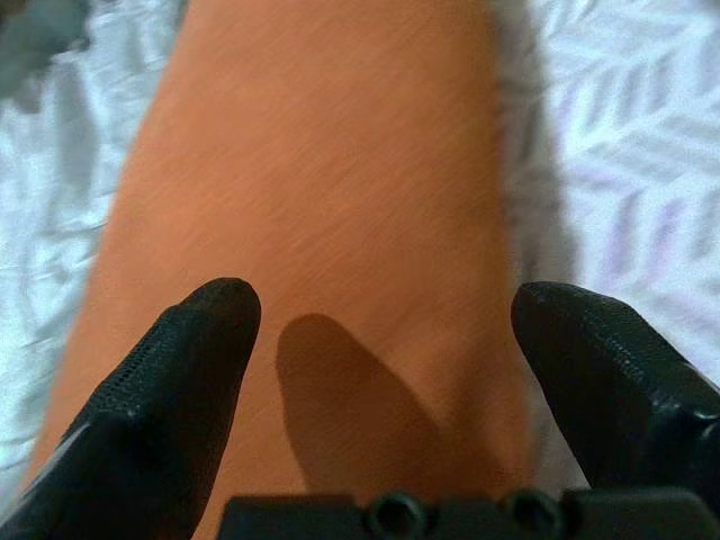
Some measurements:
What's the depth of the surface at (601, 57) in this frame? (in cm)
20.7 centimetres
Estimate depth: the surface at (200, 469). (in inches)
2.8 inches
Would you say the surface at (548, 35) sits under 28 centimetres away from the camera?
yes
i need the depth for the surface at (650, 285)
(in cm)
16.0 centimetres
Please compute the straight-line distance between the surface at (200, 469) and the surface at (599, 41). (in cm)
23.8 centimetres
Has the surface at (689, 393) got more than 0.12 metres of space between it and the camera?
no
